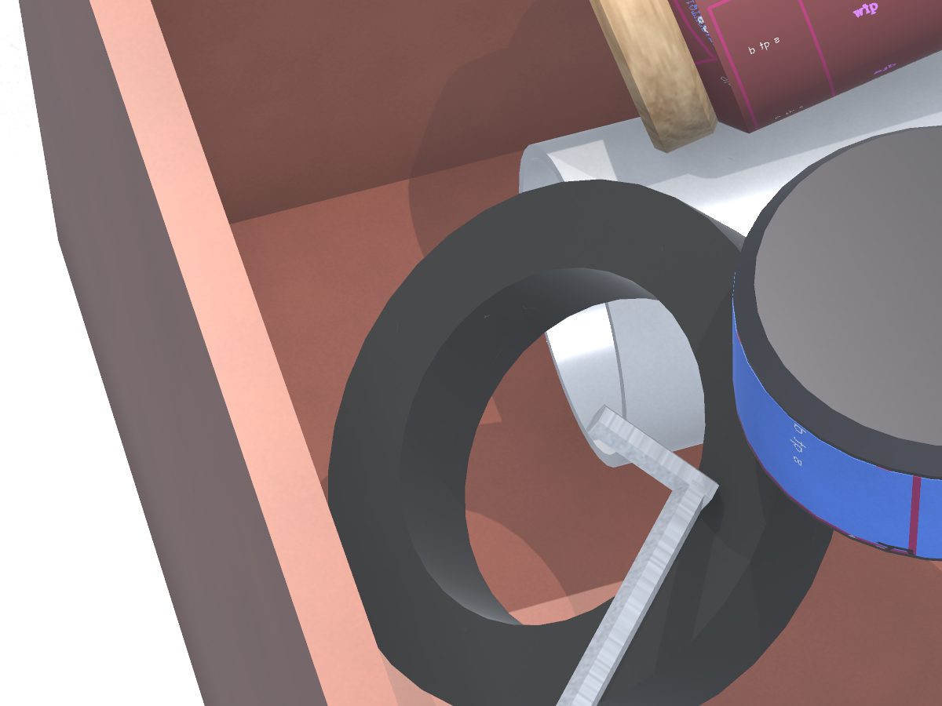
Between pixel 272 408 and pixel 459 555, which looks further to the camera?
pixel 459 555

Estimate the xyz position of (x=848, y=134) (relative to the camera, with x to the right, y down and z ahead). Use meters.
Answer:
(0.084, -0.049, 0.754)

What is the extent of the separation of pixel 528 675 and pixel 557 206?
0.328 feet

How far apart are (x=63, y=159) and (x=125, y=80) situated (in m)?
0.169

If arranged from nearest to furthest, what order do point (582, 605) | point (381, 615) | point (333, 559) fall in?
point (333, 559)
point (381, 615)
point (582, 605)

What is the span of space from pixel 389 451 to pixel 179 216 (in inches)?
5.55

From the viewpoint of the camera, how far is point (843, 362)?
62.5 cm

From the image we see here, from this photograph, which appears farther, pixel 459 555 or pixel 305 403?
pixel 305 403

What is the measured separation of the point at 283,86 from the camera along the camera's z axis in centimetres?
82.8

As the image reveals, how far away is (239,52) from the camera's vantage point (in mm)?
813

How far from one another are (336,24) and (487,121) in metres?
0.065

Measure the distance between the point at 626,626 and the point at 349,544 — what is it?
9.1cm

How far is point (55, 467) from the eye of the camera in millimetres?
827

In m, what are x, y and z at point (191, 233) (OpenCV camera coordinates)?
(-0.049, -0.021, 0.593)

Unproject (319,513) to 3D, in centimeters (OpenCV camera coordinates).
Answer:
(-2.5, 2.7, 56.1)

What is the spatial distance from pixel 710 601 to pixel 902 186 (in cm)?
9.0

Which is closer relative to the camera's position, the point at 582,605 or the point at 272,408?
the point at 272,408

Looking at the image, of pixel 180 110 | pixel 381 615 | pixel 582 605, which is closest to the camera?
pixel 180 110

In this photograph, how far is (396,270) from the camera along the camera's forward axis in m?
0.858

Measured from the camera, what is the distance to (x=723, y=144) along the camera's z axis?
75.3 centimetres

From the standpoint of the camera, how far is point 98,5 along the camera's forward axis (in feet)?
2.044

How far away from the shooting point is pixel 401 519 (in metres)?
0.718

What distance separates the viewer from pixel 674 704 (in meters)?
0.687
